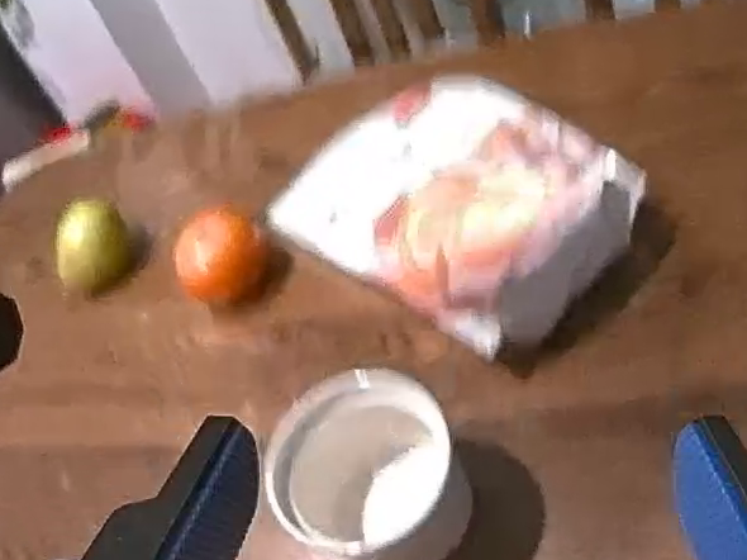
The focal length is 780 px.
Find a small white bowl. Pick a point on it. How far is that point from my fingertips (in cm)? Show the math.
Where the fingertips would meet: pixel (476, 440), depth ≈ 12.9 cm
Small white bowl: pixel (370, 478), depth ≈ 36.0 cm
Ahead = object depth - fingertip depth = 36.0 - 12.9 = 23.1 cm
Right of the fingertips ≈ -4.9 cm
Down from the fingertips ≈ 8.5 cm
Straight-line distance = √(ahead² + right² + down²) = √(23.1² + (-4.9)² + 8.5²) = 25.1 cm
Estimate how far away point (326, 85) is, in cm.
62.7
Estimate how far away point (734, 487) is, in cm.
9.9
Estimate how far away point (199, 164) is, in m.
0.610
